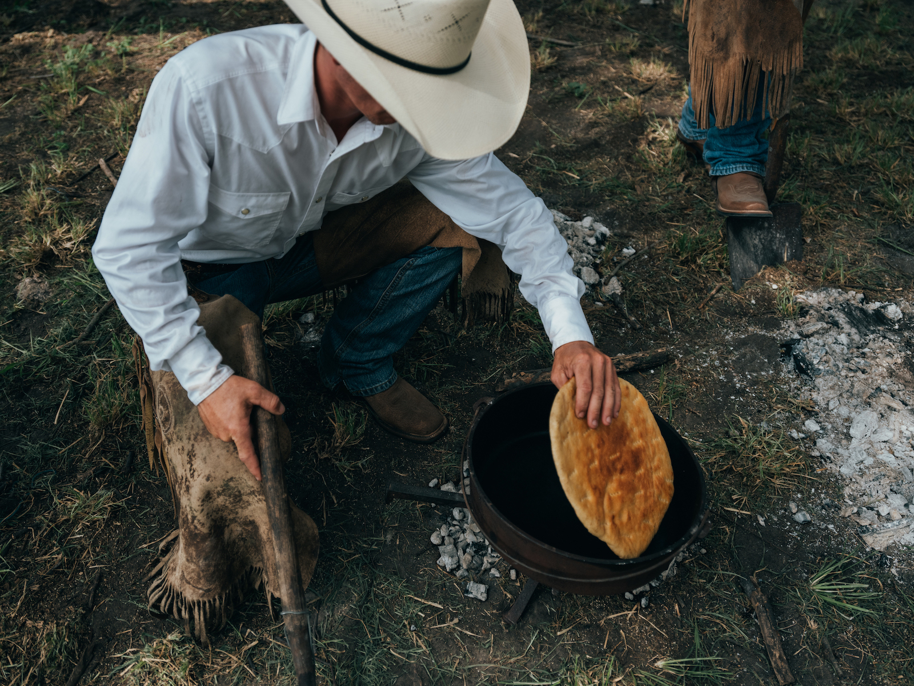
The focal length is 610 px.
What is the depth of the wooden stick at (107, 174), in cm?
382.6
